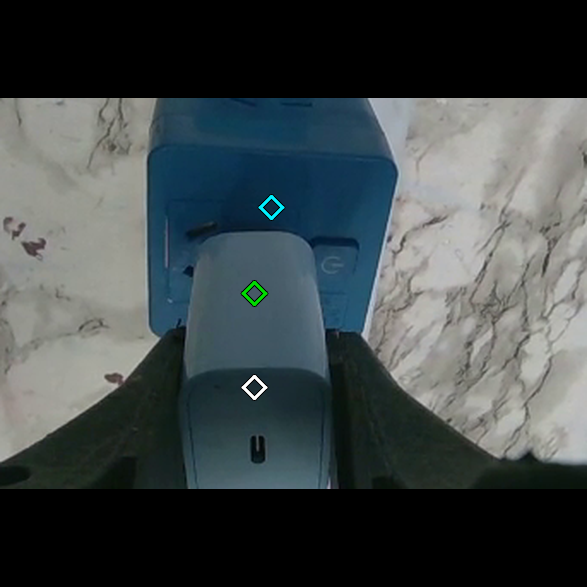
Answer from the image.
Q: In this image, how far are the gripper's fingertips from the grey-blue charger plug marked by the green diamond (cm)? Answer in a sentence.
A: Measured from the fingertips, the grey-blue charger plug marked by the green diamond is 2.0cm away.
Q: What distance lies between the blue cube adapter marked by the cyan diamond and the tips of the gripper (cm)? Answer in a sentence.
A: The gap between the jaw tips and the blue cube adapter marked by the cyan diamond is about 3.3cm.
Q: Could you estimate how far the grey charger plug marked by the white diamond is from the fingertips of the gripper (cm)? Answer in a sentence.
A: Right now, the grey charger plug marked by the white diamond is 3.2cm from the gripper tips.
